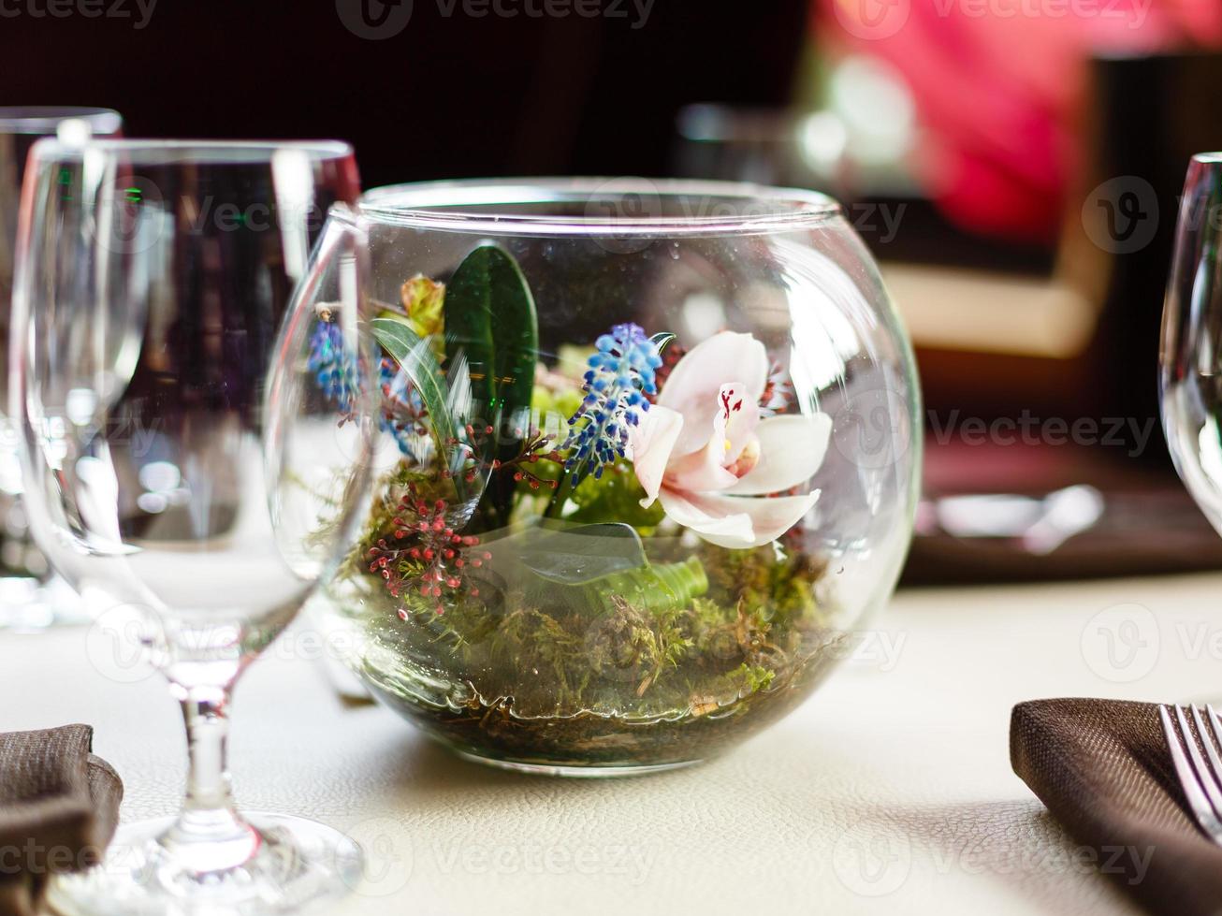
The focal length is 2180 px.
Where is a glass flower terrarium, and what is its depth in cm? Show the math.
Pixel: (620, 465)
Endpoints: (514, 766), (723, 184)
Apparent size = √((723 - 514)² + (766 - 184)²) = 618 px
Real size ≈ 16.9 cm
Distance from the camera = focal length × real size / apparent size = 2180 × 16.9 / 618 = 59.6 cm
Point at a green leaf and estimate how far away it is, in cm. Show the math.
Pixel: (491, 336)
Endpoints: (480, 248), (508, 457)
Apparent size = √((508 - 480)² + (457 - 248)²) = 211 px
Real size ≈ 5.7 cm
Distance from the camera = focal length × real size / apparent size = 2180 × 5.7 / 211 = 58.9 cm
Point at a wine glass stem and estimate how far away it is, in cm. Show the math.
Pixel: (210, 782)
Endpoints: (199, 686), (217, 869)
Apparent size = √((217 - 199)² + (869 - 686)²) = 184 px
Real size ≈ 4.6 cm
Distance from the camera = focal length × real size / apparent size = 2180 × 4.6 / 184 = 54.5 cm
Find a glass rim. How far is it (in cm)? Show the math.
Pixel: (594, 194)
Endpoints: (359, 202), (837, 207)
Apparent size = √((837 - 359)² + (207 - 202)²) = 478 px
Real size ≈ 14.5 cm
Distance from the camera = focal length × real size / apparent size = 2180 × 14.5 / 478 = 66.1 cm
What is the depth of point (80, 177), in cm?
52.2
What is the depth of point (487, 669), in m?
0.595
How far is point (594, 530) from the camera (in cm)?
58.3
